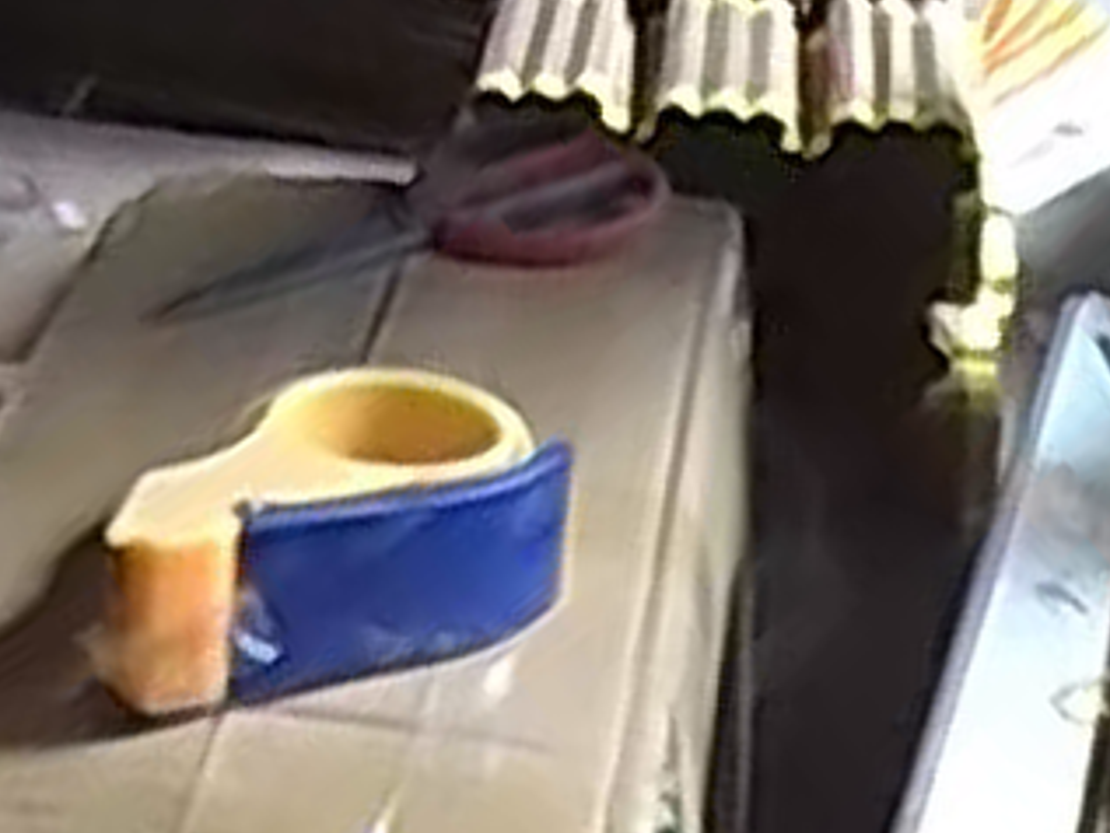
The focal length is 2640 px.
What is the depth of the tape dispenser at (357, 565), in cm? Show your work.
Opposite edges: (102, 584), (572, 473)
Actual span ≈ 15.0 cm
Span in pixels = √((572 − 102)² + (584 − 473)²) = 483 px
Distance = focal length × actual span ÷ span in pixels = 2640 × 15.0 ÷ 483 = 82.0 cm
